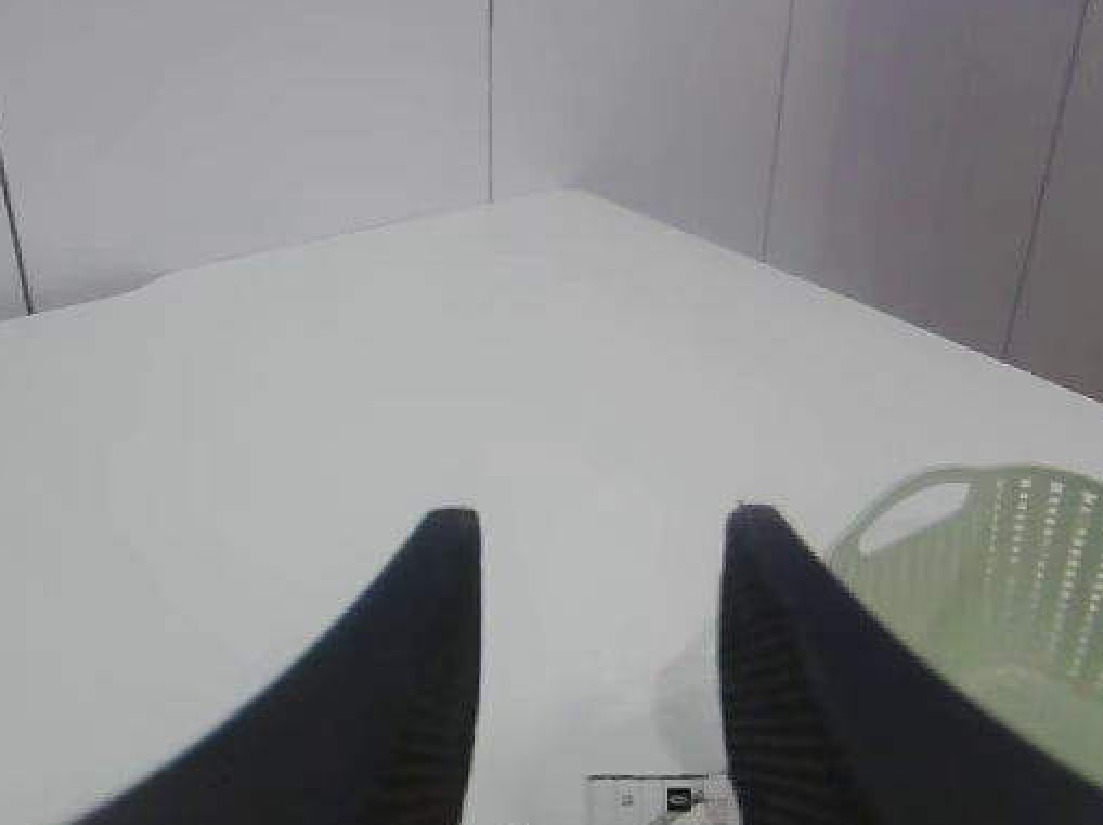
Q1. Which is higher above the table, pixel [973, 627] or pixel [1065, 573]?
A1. pixel [1065, 573]

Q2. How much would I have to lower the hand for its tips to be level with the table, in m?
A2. 0.251

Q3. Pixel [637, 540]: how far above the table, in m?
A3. 0.000

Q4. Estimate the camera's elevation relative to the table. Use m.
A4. 0.329

